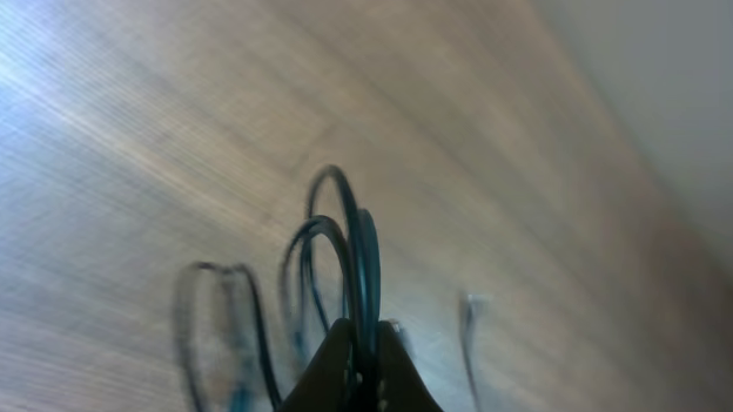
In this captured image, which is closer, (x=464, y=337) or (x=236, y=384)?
(x=236, y=384)

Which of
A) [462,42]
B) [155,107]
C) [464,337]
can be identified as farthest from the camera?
[462,42]

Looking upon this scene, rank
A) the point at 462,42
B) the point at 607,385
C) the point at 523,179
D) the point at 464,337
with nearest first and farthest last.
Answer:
the point at 464,337 < the point at 462,42 < the point at 523,179 < the point at 607,385

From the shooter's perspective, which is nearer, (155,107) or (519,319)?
(155,107)

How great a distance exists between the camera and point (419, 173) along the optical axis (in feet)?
1.05

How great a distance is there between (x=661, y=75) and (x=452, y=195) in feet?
1.06

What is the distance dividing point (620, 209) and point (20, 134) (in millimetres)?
595

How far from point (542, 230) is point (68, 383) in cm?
40.4

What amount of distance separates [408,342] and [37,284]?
0.781 ft

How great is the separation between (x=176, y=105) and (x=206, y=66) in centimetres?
3.1

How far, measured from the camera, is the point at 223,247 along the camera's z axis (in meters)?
0.23

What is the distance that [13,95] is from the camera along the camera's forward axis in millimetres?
186

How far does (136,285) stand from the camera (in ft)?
0.68

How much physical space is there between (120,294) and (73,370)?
0.04 meters

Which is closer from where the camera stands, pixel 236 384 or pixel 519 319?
pixel 236 384

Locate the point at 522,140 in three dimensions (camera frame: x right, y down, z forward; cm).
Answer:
(16.3, -6.9, 39.7)

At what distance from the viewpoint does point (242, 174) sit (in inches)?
9.54

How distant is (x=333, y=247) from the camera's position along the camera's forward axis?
27.2 cm

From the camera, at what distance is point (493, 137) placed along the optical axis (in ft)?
1.23

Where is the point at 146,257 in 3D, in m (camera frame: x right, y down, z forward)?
(-0.123, 0.029, 0.211)

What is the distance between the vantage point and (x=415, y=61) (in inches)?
12.84

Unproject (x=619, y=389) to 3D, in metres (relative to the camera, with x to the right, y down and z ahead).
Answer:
(0.314, 0.227, 0.467)

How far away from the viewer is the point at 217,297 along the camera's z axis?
0.23m
